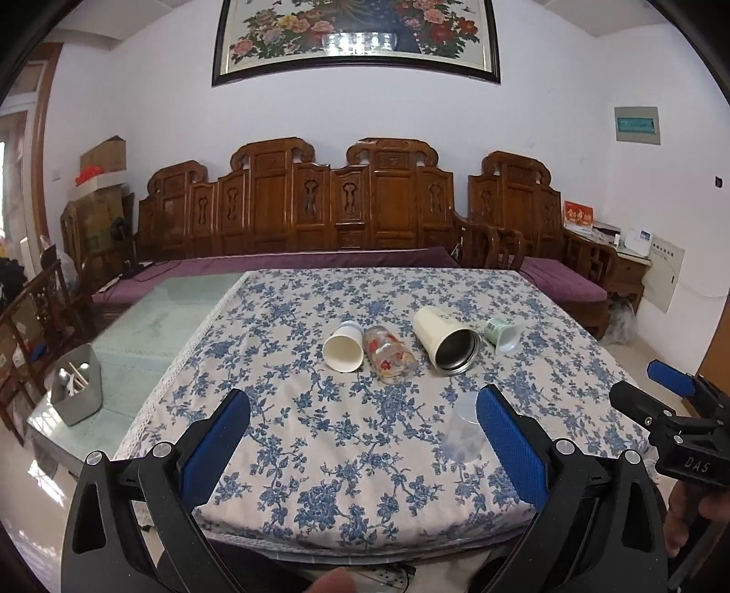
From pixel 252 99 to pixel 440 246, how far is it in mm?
1460

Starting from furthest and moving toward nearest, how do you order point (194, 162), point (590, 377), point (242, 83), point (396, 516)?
point (194, 162) → point (242, 83) → point (590, 377) → point (396, 516)

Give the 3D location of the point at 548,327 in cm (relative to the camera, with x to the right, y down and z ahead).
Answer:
(46.1, 4.3, 59.6)

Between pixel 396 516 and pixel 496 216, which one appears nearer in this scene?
pixel 396 516

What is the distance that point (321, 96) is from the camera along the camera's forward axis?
1.26 m

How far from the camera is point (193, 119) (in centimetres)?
125.2

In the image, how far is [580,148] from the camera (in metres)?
1.31

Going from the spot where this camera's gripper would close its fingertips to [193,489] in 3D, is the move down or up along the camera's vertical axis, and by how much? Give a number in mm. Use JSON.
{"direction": "down", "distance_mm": 18}

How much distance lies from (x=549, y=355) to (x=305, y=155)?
1.50m

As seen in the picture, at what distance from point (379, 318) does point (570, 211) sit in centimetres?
173.3

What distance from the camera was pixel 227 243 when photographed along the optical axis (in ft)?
4.93

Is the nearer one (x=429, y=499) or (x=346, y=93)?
(x=429, y=499)

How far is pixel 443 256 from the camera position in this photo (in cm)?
140.1

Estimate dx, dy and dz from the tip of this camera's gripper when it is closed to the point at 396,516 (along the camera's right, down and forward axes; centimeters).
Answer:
(3.6, 19.4, 11.9)

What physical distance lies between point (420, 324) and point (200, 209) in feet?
5.28

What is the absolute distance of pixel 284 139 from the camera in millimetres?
1345

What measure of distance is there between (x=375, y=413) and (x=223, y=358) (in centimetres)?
31.6

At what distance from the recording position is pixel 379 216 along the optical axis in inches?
58.98

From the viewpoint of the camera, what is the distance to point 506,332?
0.50 m

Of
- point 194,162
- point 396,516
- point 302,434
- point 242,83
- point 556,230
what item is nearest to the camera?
point 396,516

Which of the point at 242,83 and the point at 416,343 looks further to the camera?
the point at 242,83

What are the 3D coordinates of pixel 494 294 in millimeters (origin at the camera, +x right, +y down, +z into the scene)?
(380, -44, 759)

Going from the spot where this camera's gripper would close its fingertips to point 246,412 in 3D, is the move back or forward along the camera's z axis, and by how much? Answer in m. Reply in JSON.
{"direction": "back", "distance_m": 0.023}

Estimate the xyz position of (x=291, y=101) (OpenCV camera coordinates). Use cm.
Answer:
(-42.5, -121.6, 126.8)

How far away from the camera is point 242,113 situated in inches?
50.29

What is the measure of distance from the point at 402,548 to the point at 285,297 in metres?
0.65

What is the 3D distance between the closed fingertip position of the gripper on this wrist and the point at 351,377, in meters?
0.34
